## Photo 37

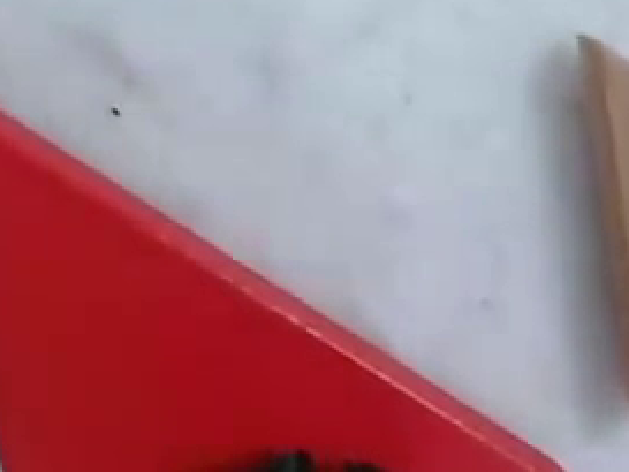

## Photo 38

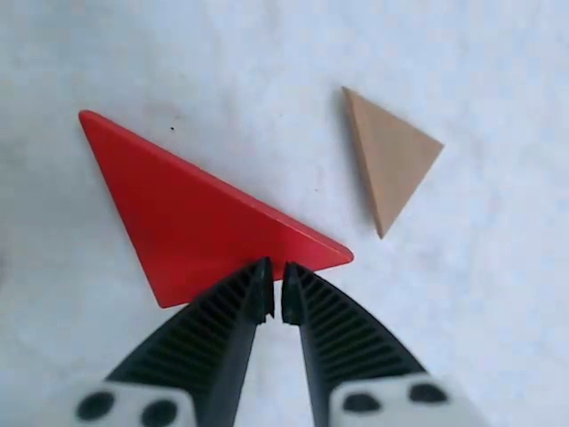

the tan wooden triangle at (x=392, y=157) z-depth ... 11.6 cm
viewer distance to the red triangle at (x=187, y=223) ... 12.4 cm
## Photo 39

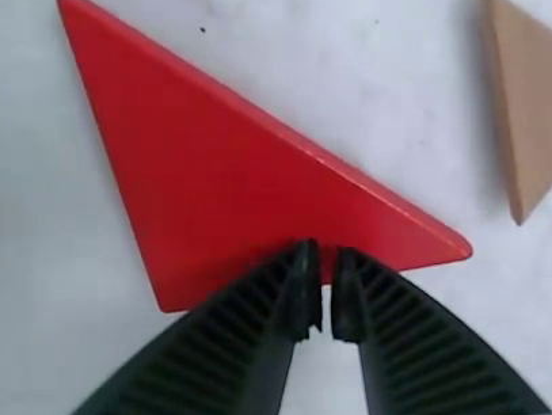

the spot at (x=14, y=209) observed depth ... 14.0 cm
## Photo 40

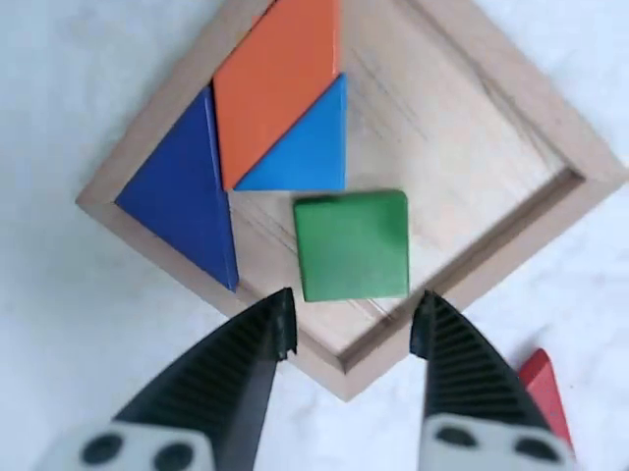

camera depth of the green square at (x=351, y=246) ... 14.4 cm
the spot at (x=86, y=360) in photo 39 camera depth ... 15.2 cm
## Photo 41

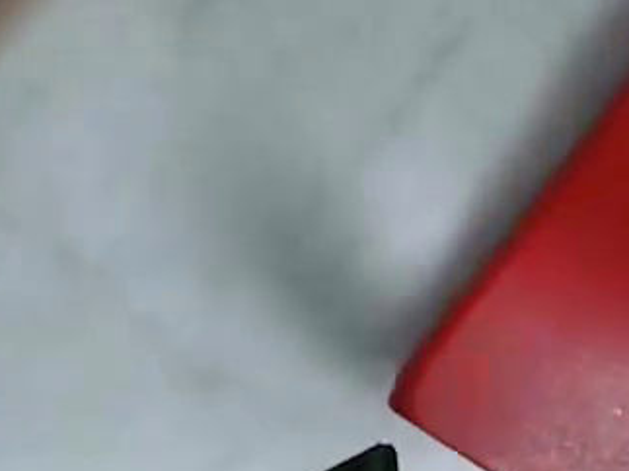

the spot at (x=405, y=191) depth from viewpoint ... 11.8 cm
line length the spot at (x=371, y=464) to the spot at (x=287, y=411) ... 2.4 cm
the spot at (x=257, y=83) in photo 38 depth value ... 11.9 cm
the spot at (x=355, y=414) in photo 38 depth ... 7.0 cm
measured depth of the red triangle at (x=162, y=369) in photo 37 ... 12.1 cm
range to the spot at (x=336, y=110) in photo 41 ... 11.7 cm
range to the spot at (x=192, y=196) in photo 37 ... 12.4 cm
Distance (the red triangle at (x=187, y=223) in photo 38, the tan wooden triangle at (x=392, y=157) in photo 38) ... 6.5 cm
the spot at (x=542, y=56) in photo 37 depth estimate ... 11.8 cm
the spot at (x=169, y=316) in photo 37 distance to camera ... 11.9 cm
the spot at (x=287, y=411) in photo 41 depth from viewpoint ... 13.5 cm
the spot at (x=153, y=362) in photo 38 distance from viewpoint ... 8.6 cm
